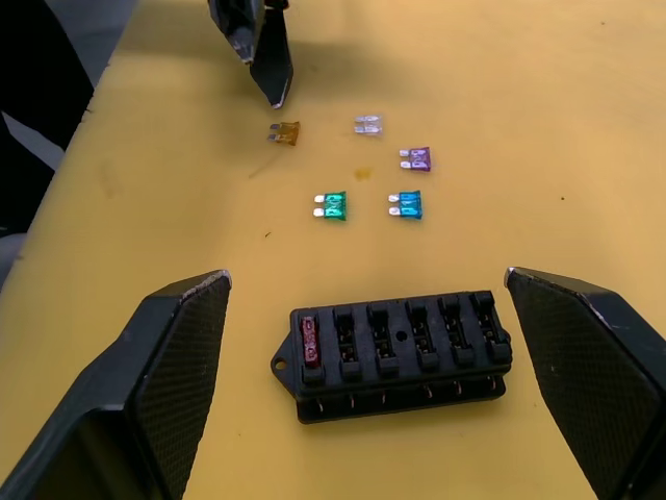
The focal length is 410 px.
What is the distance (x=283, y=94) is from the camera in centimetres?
27.1

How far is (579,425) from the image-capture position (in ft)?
0.247

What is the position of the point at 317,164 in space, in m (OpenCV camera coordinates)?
(-0.008, -0.053, 0.256)

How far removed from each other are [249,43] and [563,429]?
0.217 meters

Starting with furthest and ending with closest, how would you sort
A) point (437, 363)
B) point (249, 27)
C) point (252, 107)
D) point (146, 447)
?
point (252, 107), point (249, 27), point (437, 363), point (146, 447)

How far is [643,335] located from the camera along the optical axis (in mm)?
65

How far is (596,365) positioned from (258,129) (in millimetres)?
239

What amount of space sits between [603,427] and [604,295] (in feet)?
0.075

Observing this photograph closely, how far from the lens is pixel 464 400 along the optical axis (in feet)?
0.574

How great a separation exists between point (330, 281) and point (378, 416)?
70 millimetres

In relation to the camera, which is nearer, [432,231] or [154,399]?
[154,399]

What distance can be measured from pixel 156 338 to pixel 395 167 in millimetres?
218

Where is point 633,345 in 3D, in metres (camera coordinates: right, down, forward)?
(0.048, 0.015, 0.064)

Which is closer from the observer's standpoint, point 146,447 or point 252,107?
point 146,447

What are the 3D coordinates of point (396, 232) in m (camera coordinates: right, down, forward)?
(0.038, -0.009, 0.235)

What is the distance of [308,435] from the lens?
0.178 metres

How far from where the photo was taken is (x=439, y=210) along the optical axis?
24.7 centimetres

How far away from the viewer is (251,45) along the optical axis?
0.708ft

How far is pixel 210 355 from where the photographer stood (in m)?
0.088

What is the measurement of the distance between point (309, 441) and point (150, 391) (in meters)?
0.134

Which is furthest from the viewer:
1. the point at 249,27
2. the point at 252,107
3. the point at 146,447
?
the point at 252,107

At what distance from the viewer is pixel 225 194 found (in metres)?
0.238

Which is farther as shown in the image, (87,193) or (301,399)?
(87,193)
